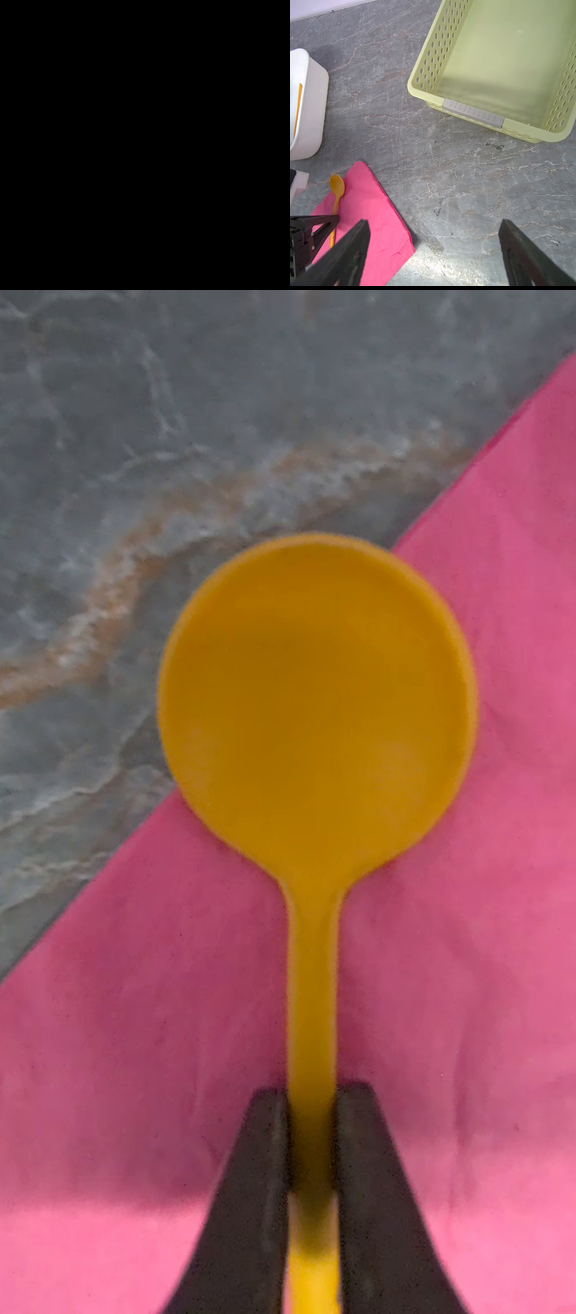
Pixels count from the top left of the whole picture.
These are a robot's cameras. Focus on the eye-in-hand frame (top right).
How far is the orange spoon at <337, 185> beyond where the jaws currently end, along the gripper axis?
Something like 18.9 cm.
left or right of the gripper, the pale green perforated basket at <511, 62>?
Right, I think.
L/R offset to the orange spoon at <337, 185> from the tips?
Close to 19.2 cm to the left.
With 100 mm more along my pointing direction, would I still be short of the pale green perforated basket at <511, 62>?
yes
